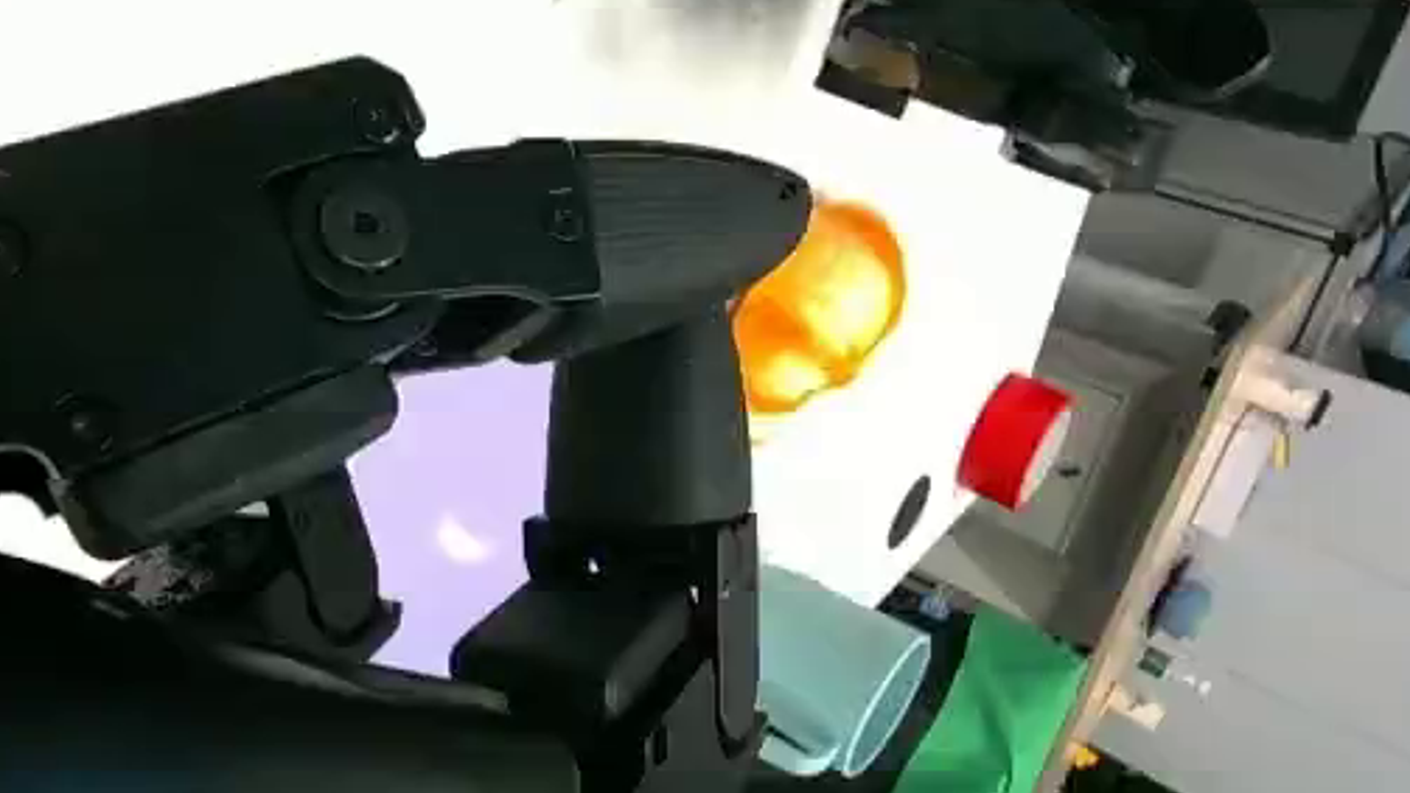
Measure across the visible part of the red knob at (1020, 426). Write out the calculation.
True span ≈ 9.8 cm
Opposite edges: (984, 499), (1043, 381)
Span in the image = √((1043 - 984)² + (499 - 381)²) = 132 px
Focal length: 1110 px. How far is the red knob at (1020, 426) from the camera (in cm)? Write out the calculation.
Distance from the camera = focal length · true span / span in the image = 1110 · 9.8 / 132 = 82.4 cm
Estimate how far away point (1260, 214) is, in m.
2.410
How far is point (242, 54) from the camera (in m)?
0.218
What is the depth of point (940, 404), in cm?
71.6
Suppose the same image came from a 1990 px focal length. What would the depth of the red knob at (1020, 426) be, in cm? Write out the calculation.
Distance from the camera = focal length · true span / span in the image = 1990 · 9.8 / 132 = 147.7 cm
